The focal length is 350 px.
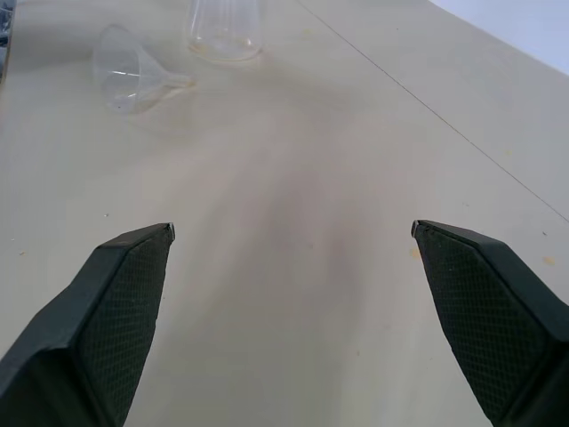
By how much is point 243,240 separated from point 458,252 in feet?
0.47

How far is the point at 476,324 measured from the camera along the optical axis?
0.07 meters

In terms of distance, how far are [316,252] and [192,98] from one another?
17.4 centimetres

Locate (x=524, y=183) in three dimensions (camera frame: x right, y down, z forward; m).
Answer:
(0.215, -0.026, 0.306)

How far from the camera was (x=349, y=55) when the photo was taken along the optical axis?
0.41 metres

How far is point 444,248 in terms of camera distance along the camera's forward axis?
8.6cm

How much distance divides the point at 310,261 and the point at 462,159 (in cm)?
20.0

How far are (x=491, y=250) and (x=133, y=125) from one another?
253 millimetres

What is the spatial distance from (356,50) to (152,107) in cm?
26.5

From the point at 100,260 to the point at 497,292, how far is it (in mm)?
78

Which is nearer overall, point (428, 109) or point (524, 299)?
point (524, 299)

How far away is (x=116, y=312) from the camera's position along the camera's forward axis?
0.07 meters

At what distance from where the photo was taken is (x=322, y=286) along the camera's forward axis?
19.2cm

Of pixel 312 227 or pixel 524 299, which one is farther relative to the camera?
pixel 312 227

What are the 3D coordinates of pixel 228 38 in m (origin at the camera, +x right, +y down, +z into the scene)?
(-0.054, -0.182, 0.365)

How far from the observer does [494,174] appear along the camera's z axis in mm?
308

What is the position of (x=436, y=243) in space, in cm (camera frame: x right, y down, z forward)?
(4.1, 0.8, 9.1)

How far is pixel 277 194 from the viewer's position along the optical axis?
24.0 centimetres

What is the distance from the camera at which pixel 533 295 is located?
0.201 ft

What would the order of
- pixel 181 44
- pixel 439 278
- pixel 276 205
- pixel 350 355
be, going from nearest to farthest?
pixel 439 278, pixel 350 355, pixel 276 205, pixel 181 44

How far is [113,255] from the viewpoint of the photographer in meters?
0.07

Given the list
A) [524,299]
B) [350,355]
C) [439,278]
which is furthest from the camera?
[350,355]

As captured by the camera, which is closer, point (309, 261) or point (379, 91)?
point (309, 261)
